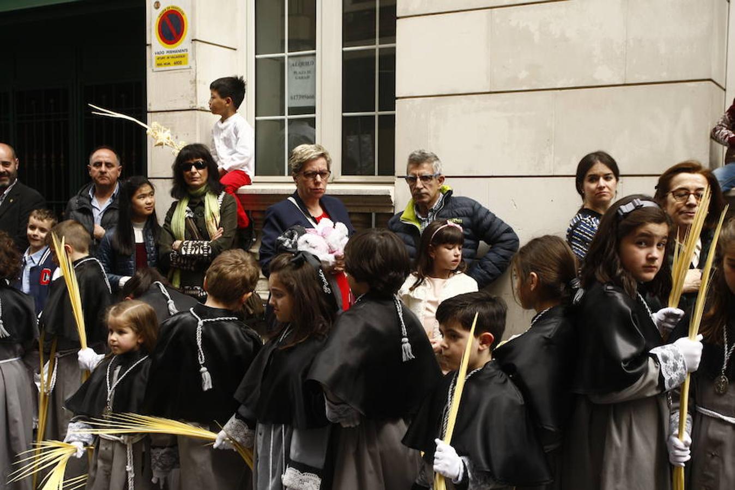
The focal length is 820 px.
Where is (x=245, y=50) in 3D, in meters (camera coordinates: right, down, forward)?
(-1.18, -1.88, 7.95)

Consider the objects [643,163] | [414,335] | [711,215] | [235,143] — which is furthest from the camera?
[235,143]

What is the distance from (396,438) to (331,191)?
11.9 feet

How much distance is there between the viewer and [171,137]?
24.8 feet

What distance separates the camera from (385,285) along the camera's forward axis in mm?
3742

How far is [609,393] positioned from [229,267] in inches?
79.9

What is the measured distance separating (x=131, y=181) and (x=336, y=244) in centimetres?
255

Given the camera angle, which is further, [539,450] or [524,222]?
[524,222]

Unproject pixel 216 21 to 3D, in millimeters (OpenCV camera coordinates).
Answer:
(-1414, -2099, 7727)

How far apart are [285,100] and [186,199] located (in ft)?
6.44

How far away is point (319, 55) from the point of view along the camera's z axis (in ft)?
24.8

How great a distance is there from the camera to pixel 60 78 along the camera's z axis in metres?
11.0

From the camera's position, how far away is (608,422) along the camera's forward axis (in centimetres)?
335

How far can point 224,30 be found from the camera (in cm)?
781

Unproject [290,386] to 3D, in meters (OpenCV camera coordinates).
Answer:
(-0.35, 0.64, 3.74)

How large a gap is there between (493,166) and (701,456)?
10.8 ft

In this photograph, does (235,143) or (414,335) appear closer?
(414,335)

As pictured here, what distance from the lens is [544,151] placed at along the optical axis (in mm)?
6152

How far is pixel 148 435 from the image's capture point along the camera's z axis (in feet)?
14.7

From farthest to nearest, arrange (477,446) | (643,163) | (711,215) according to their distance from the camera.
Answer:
(643,163) → (711,215) → (477,446)

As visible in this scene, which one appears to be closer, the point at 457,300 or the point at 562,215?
the point at 457,300

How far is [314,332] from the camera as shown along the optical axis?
12.6 ft

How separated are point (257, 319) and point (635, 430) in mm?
2756
